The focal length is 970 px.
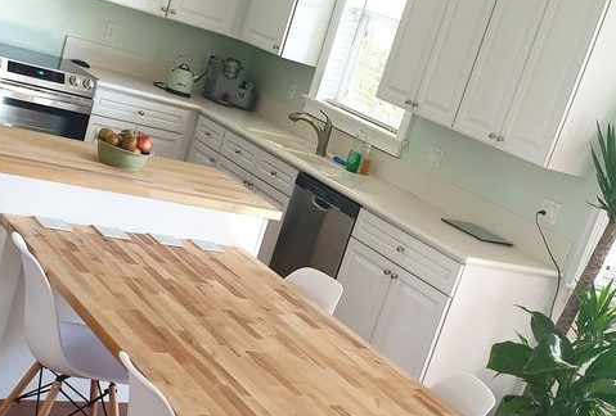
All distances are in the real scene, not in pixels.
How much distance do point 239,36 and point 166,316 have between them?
13.8 ft

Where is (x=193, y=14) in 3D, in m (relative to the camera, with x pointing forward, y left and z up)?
(6.66, 0.77, 1.31)

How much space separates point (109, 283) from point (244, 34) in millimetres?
4019

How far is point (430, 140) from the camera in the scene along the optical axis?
5488 mm

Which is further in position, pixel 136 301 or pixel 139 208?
pixel 139 208

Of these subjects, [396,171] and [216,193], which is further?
[396,171]

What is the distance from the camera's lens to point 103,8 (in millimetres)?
6668

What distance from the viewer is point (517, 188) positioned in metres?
4.94

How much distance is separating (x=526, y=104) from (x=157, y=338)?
249cm

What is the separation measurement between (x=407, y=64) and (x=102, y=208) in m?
2.23

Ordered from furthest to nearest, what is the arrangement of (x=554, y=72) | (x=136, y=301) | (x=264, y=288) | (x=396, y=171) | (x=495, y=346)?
1. (x=396, y=171)
2. (x=554, y=72)
3. (x=264, y=288)
4. (x=136, y=301)
5. (x=495, y=346)

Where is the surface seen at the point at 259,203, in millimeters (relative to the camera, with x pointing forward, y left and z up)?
(3973, 199, 18)

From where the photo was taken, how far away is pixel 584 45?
14.2ft

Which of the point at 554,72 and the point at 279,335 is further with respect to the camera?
the point at 554,72

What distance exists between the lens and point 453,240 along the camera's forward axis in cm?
448

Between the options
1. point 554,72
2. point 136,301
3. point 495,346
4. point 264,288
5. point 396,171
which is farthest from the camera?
point 396,171

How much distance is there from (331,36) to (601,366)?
4623mm

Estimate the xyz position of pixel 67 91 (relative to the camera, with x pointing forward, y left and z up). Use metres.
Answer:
(5.91, 1.45, 0.70)

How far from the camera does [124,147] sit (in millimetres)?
3771

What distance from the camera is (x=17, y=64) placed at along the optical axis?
569cm

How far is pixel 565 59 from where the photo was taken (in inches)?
173

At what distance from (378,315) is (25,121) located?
99.7 inches

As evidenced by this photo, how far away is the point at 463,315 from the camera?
14.4 ft
